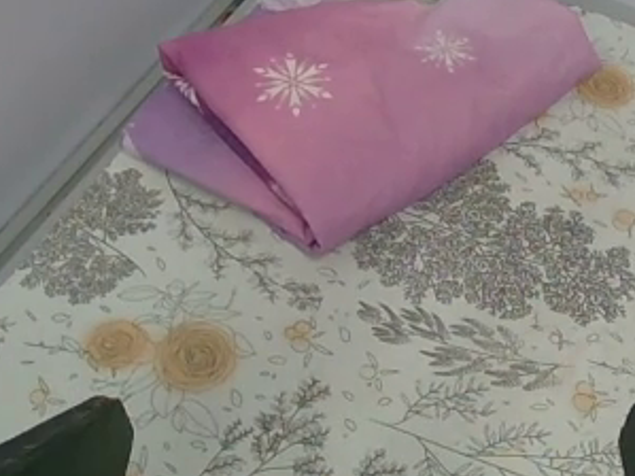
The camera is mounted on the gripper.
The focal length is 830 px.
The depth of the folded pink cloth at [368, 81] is 45.7 cm.
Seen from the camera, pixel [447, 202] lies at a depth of 46.2 cm.
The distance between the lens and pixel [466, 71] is 47.0 cm.
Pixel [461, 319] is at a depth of 41.6 cm.
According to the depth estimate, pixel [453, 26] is 49.4 cm from the camera.
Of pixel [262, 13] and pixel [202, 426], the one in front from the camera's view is pixel [202, 426].
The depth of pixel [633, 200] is 45.9 cm.
